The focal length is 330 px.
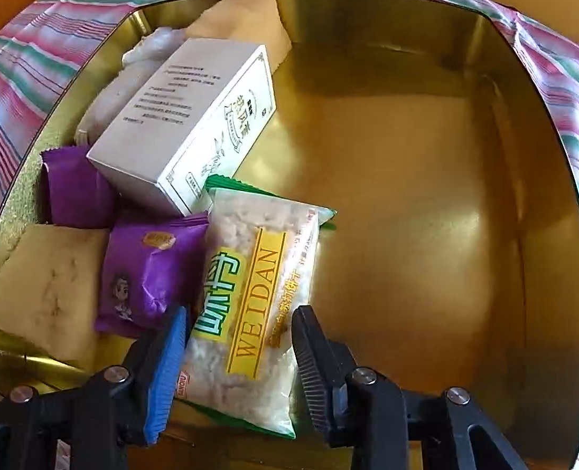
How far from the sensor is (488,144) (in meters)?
0.176

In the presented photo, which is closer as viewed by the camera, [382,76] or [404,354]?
[404,354]

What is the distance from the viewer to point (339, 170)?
0.580 ft

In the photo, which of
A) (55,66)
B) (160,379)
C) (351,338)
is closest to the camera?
(160,379)

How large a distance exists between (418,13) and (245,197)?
18.5 cm

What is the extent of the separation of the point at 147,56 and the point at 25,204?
12.9 centimetres

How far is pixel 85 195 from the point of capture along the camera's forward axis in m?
0.141

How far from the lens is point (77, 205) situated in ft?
0.463

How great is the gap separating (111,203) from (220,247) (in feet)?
0.227

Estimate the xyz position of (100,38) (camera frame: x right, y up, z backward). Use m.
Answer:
(-0.200, 0.221, -0.266)

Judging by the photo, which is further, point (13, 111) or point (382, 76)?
point (13, 111)

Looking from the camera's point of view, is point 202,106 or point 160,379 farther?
point 202,106

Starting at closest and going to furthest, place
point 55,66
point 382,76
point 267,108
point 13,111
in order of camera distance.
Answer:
point 267,108 < point 382,76 < point 13,111 < point 55,66

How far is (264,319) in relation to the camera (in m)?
0.116

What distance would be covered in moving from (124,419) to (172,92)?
0.140 meters

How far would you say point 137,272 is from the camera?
0.400 feet

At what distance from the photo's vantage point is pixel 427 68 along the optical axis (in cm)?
20.6

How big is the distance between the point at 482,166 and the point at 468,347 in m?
0.105

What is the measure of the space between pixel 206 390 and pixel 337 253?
3.45 inches

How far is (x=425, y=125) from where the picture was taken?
0.186 meters

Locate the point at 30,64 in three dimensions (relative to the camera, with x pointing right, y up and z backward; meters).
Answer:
(-0.317, 0.220, -0.270)

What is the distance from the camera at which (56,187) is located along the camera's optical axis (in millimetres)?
137

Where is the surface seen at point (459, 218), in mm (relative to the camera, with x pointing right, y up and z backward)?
(94, 9, -161)
